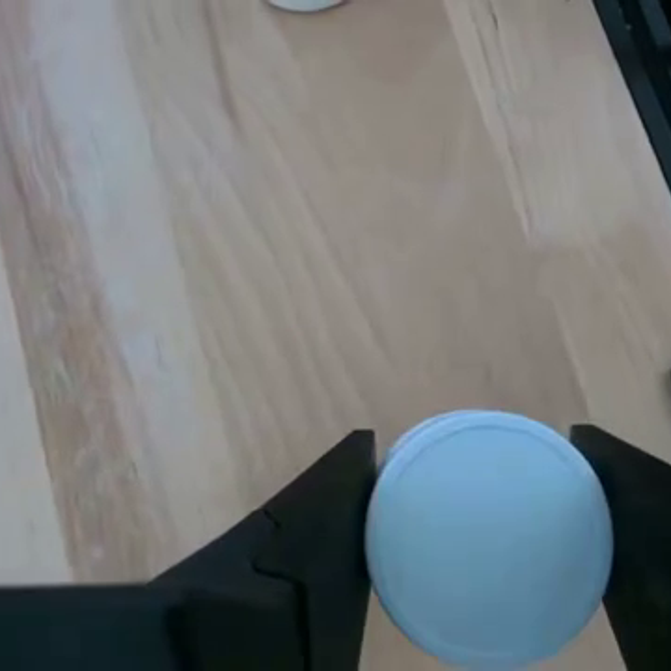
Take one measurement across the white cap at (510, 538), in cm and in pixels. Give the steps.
Real span ~ 3.5 cm
Endpoints: (366, 538), (610, 538)
Apparent span = 610 - 366 = 244 px
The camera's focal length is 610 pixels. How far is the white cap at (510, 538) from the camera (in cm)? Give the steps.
Depth = focal length * real span / apparent span = 610 * 3.5 / 244 = 8.8 cm
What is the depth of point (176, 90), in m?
0.18
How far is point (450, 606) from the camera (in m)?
0.08
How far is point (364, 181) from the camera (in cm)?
17.2
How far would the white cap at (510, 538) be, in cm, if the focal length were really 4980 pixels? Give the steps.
Depth = focal length * real span / apparent span = 4980 * 3.5 / 244 = 71.4 cm
